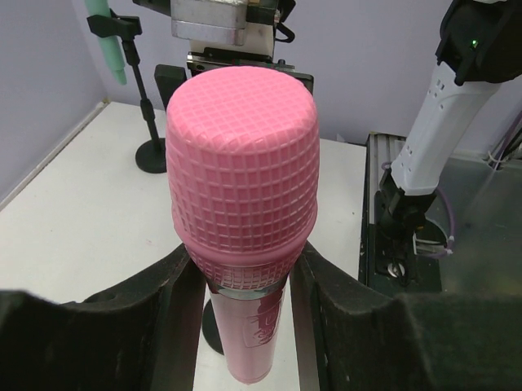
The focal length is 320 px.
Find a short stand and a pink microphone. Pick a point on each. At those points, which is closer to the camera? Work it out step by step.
Short stand: at (126, 28), depth ≈ 51.5 cm
Pink microphone: at (243, 126), depth ≈ 6.7 cm
Depths: 6.7 < 51.5
Answer: pink microphone
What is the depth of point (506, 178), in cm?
73.3
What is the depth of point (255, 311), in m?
0.12
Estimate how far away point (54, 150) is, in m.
0.75
